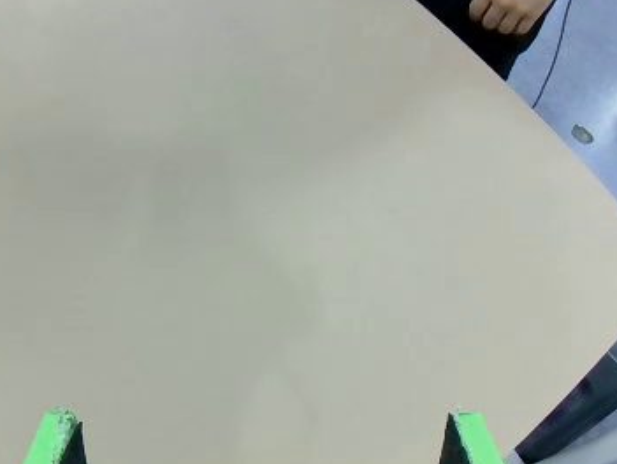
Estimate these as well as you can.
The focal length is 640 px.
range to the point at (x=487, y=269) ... 466 mm
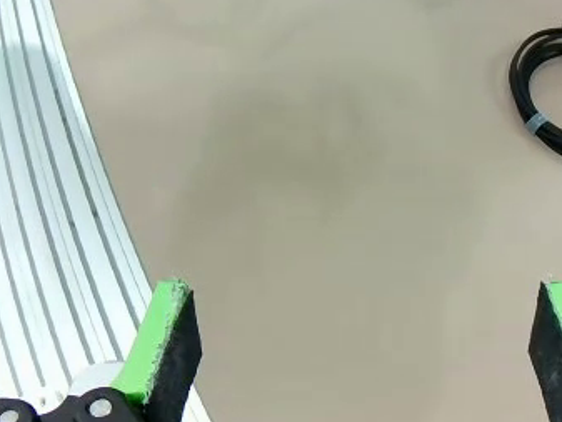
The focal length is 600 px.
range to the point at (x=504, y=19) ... 558 mm
